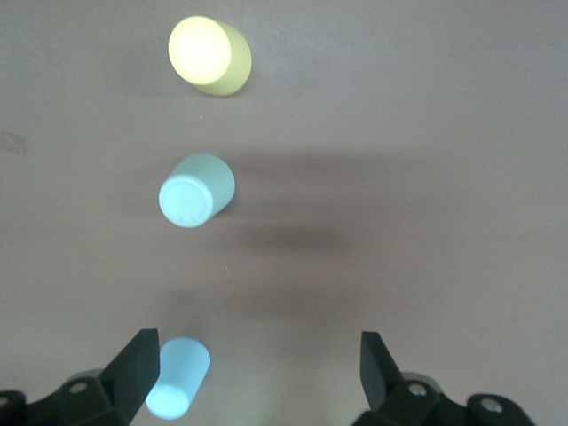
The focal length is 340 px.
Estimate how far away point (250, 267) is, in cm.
46.3
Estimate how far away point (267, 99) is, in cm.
39.4
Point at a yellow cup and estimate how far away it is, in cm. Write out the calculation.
Position in the image: (209, 52)
Edges: (195, 85), (225, 24)
Apparent span = √((225 - 195)² + (85 - 24)²) = 68 px
Actual span ≈ 6.2 cm
Depth = focal length · actual span / apparent span = 340 · 6.2 / 68 = 31.0 cm
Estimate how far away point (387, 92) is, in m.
0.389
